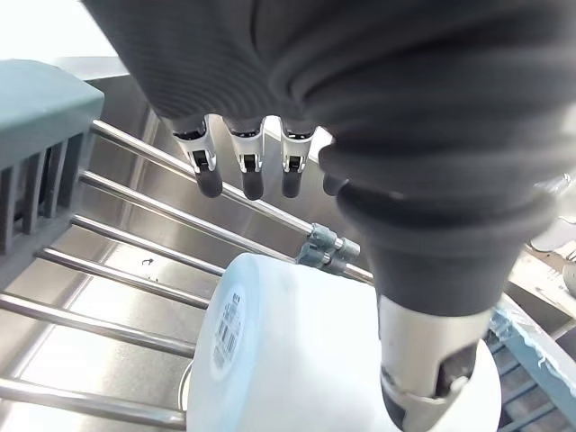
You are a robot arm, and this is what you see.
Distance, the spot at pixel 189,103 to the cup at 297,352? 90 millimeters
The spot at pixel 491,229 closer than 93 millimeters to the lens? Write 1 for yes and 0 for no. 1
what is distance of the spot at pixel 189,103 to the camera 85 millimeters
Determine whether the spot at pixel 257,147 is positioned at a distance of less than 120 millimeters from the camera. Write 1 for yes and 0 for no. 0
